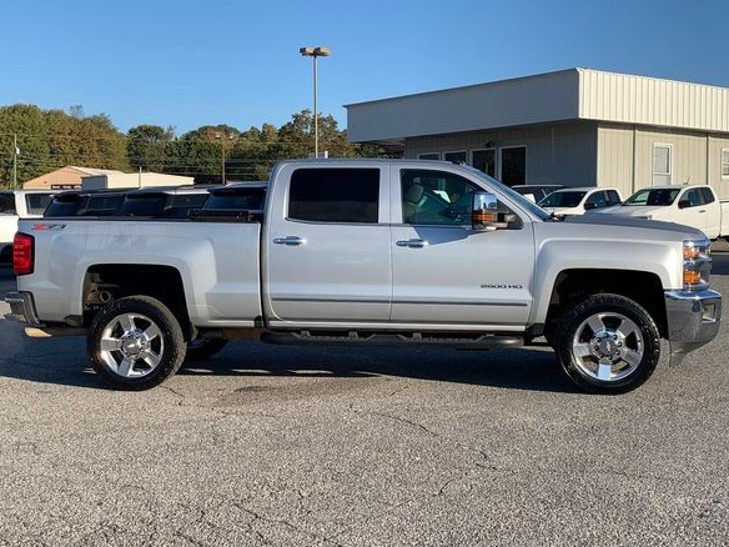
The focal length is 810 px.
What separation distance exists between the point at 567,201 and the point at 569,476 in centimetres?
1813

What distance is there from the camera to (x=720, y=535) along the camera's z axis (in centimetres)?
404

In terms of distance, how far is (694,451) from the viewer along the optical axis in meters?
5.36

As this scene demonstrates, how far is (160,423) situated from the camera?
6.13 metres

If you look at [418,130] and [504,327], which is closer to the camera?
[504,327]

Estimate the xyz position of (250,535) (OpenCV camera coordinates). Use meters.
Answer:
(-0.58, 1.32, 4.07)

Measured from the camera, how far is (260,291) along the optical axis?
7.02m

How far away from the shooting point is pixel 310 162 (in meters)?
7.27

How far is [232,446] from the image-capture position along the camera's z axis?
5.54 meters

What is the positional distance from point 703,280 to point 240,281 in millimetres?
4052

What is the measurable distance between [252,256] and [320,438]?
6.45 ft

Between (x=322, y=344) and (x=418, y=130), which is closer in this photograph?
(x=322, y=344)

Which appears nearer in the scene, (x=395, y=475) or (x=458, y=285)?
(x=395, y=475)

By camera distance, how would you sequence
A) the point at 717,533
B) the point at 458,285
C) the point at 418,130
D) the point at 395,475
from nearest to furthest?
the point at 717,533 → the point at 395,475 → the point at 458,285 → the point at 418,130

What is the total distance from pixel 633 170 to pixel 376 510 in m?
26.2

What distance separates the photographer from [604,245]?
6.81 meters

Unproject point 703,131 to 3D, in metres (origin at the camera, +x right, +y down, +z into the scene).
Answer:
(12.68, -5.30, 30.19)

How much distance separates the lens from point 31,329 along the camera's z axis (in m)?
7.44

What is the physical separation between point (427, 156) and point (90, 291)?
2647 centimetres

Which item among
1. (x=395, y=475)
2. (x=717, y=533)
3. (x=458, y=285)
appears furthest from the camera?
(x=458, y=285)

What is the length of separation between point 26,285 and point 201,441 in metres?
2.67

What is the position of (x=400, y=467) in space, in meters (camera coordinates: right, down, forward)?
(0.22, 1.22, 5.07)

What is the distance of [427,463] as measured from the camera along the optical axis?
202 inches
